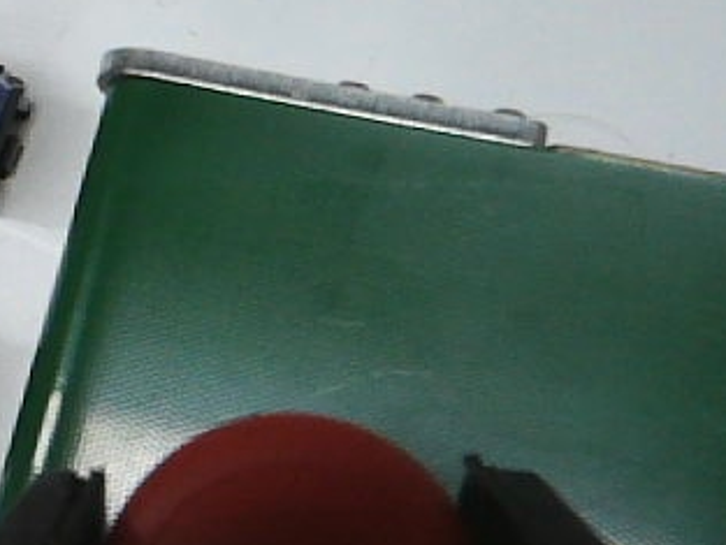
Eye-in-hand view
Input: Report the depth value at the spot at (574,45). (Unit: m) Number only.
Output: 0.275
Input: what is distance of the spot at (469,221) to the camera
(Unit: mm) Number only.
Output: 193
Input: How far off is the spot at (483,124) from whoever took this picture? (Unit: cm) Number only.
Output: 19.5
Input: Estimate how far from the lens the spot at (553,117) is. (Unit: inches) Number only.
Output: 10.6
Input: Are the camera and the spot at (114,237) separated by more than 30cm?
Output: No.
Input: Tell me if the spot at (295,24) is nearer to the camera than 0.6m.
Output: Yes.
